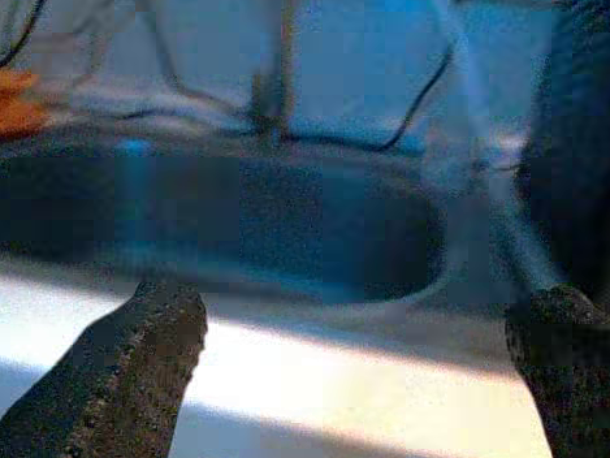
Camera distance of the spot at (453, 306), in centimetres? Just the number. 30.8
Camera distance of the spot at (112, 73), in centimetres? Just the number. 73.4
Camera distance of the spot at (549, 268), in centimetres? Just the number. 37.4
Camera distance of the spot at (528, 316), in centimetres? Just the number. 9.5
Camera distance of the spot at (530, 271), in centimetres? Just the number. 36.5
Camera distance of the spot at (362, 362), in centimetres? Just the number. 24.6
